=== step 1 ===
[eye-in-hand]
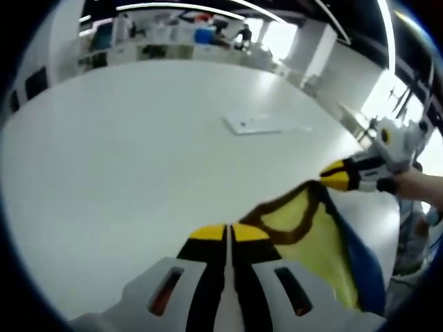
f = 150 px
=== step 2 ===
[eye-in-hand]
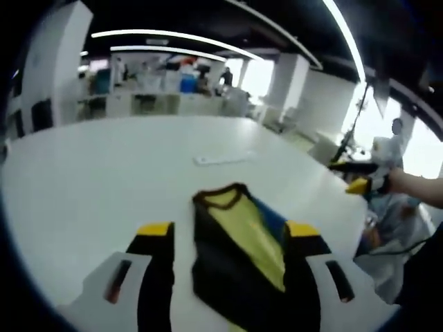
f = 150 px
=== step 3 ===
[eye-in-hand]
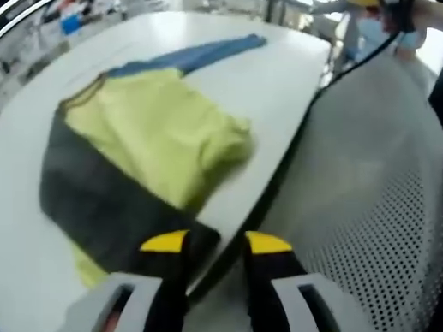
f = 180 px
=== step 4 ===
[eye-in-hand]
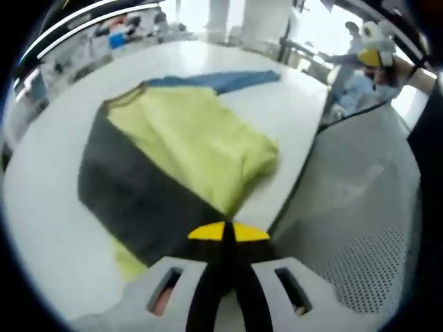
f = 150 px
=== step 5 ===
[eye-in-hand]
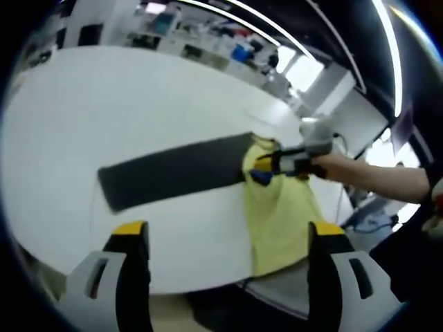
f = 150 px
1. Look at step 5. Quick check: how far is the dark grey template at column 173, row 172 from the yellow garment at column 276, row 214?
The dark grey template at column 173, row 172 and the yellow garment at column 276, row 214 are 0.257 meters apart.
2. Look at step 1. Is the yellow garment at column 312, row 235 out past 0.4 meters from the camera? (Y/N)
N
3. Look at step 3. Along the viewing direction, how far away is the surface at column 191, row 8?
The surface at column 191, row 8 is at a depth of 2.574 meters.
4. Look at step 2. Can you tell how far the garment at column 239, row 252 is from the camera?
The depth at the garment at column 239, row 252 is 0.253 meters.
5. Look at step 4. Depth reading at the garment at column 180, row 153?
The picture puts the garment at column 180, row 153 at a depth of 0.177 meters.
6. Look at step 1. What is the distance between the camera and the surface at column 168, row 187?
In camera coordinates, the surface at column 168, row 187 has a depth of 0.165 meters.
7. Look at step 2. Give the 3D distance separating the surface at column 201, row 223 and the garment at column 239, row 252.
From the surface at column 201, row 223 to the garment at column 239, row 252 it is 0.101 meters.
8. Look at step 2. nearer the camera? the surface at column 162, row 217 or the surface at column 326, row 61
When the surface at column 162, row 217 and the surface at column 326, row 61 are compared by distance to the camera, the closer is the surface at column 162, row 217.
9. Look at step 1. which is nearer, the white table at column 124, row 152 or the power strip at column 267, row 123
Looking at the white table at column 124, row 152 and the power strip at column 267, row 123, what sits nearer the lens is the white table.
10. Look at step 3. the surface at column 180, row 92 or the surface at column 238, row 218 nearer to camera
The nearer to the camera, of the surface at column 180, row 92 and the surface at column 238, row 218, is the surface at column 238, row 218.
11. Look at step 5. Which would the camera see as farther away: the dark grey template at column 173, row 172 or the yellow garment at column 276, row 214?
Out of the dark grey template at column 173, row 172 and the yellow garment at column 276, row 214, the one further from the camera is the yellow garment.
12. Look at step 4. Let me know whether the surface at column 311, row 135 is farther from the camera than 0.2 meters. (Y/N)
Y
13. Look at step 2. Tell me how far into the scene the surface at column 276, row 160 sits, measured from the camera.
The picture puts the surface at column 276, row 160 at a depth of 0.687 meters.
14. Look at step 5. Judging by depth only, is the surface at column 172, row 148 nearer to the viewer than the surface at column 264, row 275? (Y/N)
N
